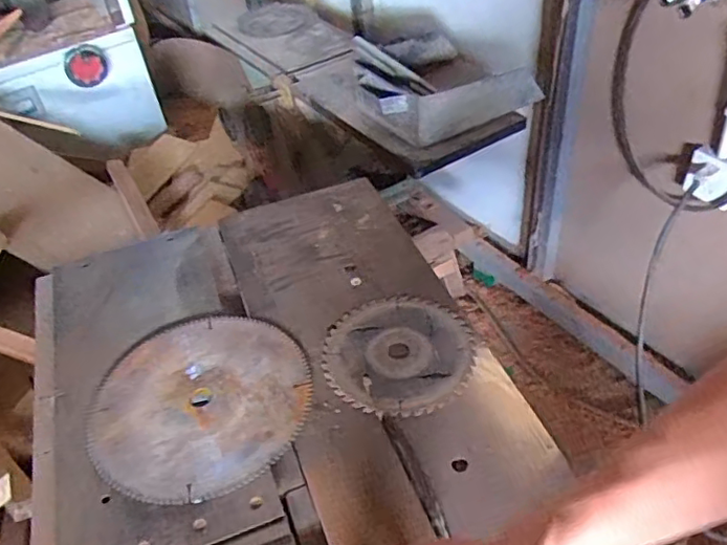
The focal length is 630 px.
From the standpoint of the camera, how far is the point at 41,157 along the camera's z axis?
1815mm

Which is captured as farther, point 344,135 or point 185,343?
point 344,135

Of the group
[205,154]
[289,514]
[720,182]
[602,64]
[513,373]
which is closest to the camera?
[289,514]

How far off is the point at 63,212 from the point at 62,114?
0.470 meters

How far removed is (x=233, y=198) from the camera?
200.4 cm

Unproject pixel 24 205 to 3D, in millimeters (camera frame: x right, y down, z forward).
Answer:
(-929, -182, 1714)

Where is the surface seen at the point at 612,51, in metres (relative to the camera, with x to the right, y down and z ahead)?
(0.481, -0.426, 1.209)

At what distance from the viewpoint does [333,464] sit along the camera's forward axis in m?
0.627

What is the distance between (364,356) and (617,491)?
0.369m

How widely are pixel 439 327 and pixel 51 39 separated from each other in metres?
1.919

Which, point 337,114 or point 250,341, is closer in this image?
point 250,341

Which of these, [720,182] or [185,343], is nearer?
[185,343]

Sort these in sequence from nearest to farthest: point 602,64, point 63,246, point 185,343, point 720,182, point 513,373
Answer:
point 185,343, point 720,182, point 602,64, point 513,373, point 63,246

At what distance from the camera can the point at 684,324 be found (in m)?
1.137

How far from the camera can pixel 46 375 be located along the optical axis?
740mm

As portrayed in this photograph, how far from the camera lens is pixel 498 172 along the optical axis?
1.482m

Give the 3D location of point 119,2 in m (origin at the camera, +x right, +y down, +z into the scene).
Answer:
(-0.848, -0.939, 2.176)

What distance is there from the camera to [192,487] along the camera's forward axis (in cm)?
61.1

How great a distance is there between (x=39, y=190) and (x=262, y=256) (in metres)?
1.211

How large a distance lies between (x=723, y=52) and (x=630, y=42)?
0.168m

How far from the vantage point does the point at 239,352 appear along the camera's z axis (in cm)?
73.1

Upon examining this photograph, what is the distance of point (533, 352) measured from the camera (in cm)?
161.4

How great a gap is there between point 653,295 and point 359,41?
2.345 ft
